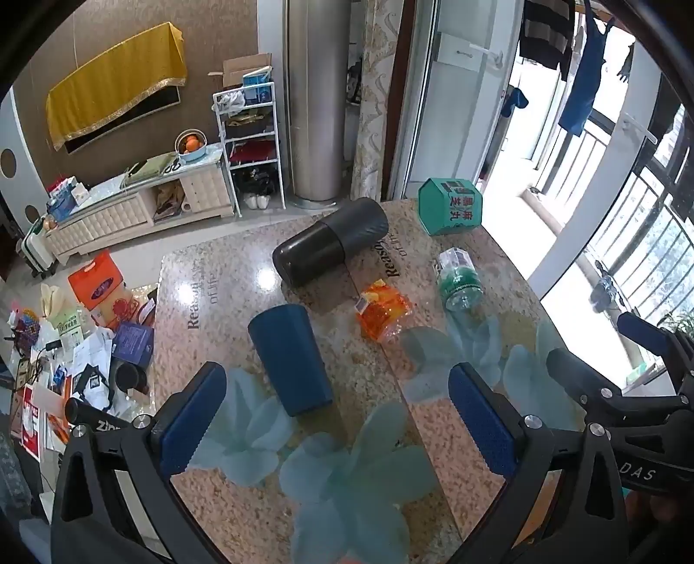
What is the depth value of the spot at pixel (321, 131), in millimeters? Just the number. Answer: 1318
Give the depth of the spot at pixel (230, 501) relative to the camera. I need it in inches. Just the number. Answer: 8.4
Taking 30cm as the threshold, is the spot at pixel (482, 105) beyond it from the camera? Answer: Yes.
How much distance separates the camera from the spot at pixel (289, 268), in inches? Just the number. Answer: 13.7
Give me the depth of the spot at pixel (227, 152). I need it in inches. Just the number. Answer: 53.6
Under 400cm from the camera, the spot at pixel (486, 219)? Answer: Yes.
